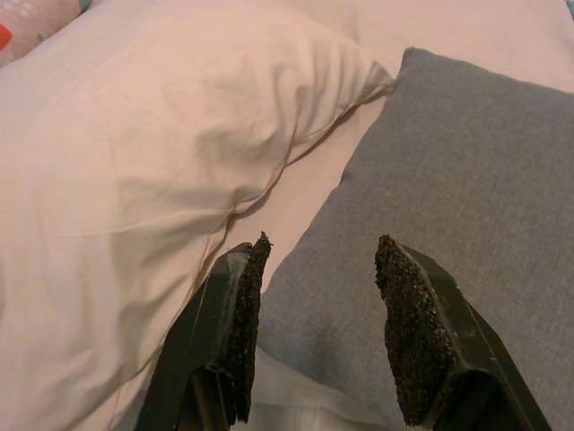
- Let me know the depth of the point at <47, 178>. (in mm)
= 317
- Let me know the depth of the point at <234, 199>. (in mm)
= 387
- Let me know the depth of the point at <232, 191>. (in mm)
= 380
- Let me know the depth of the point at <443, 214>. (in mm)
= 284
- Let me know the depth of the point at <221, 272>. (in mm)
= 89
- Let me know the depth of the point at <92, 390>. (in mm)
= 322
